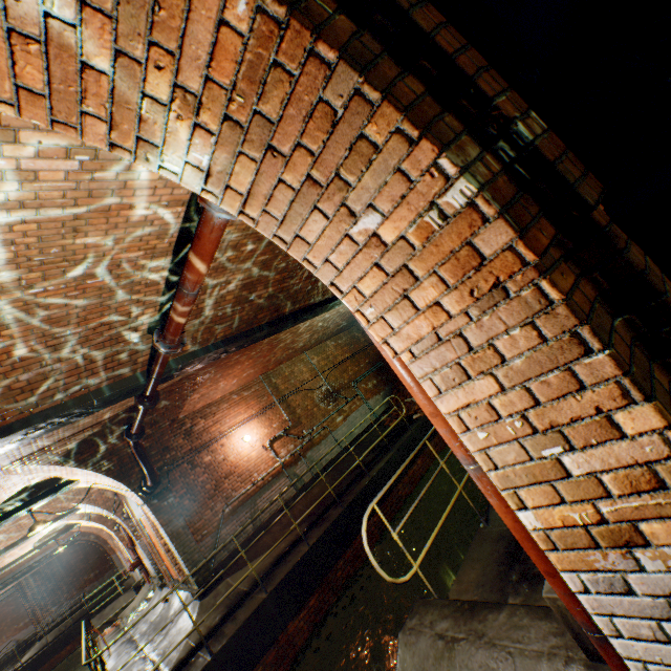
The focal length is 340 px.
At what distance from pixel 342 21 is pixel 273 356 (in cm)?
1062

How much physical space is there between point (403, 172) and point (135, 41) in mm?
877

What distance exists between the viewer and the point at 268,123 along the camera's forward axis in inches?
44.4

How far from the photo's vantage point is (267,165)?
4.05 ft

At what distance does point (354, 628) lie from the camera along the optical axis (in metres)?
7.32

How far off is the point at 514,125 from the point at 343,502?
932 cm

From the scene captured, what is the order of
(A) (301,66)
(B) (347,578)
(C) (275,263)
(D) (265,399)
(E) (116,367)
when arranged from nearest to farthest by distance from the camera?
(A) (301,66) → (E) (116,367) → (C) (275,263) → (B) (347,578) → (D) (265,399)

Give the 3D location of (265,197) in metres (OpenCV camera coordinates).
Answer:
(-0.28, -0.55, 1.33)

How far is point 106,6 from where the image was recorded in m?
0.92

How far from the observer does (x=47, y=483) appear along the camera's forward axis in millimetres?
7387

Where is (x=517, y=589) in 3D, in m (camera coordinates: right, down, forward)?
(1.64, 2.30, 3.03)

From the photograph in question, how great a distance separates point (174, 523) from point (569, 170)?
32.6ft

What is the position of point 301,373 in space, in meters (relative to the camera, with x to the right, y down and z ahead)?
(-1.29, 1.45, 12.70)

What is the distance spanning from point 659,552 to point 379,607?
875 cm

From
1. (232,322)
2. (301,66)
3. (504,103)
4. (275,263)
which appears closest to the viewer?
(301,66)

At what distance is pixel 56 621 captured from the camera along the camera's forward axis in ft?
69.9

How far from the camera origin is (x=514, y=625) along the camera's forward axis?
2561 millimetres

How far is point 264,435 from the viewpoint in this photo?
1074cm

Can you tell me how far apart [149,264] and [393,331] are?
3254 mm

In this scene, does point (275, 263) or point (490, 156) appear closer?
point (490, 156)

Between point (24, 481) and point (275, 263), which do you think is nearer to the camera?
point (275, 263)

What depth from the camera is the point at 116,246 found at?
3141mm

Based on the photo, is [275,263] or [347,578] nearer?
[275,263]
